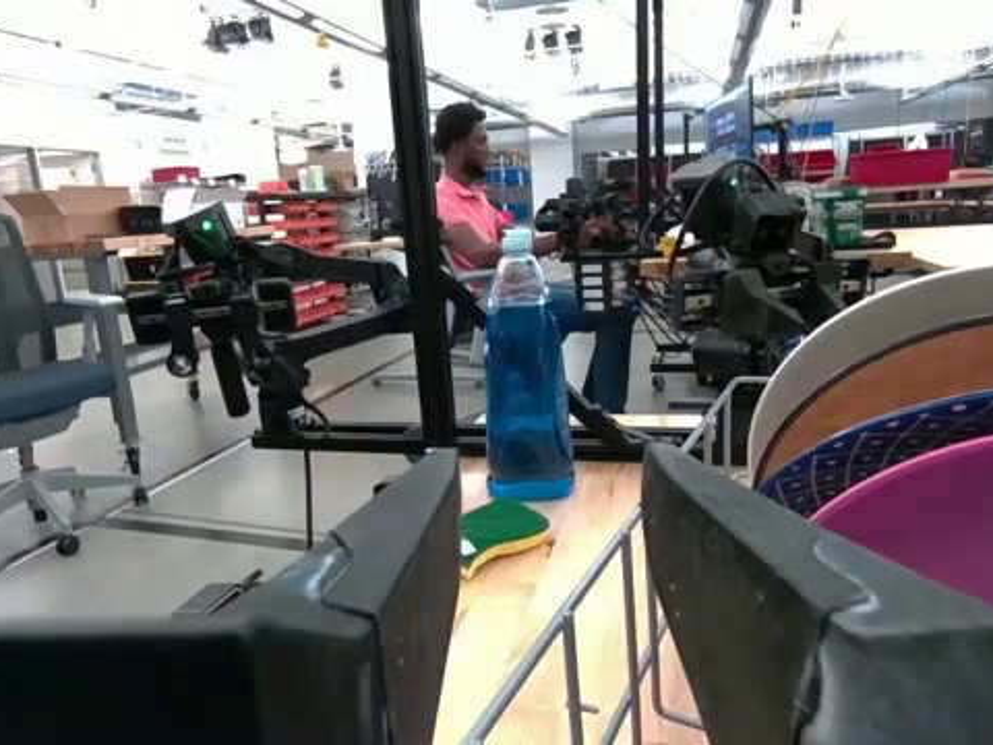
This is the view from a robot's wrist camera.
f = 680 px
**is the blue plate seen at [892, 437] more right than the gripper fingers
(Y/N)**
Y

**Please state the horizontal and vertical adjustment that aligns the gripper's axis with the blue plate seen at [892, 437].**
0.110 metres right, then 0.033 metres down

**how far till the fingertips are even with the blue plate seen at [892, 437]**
0.084 metres

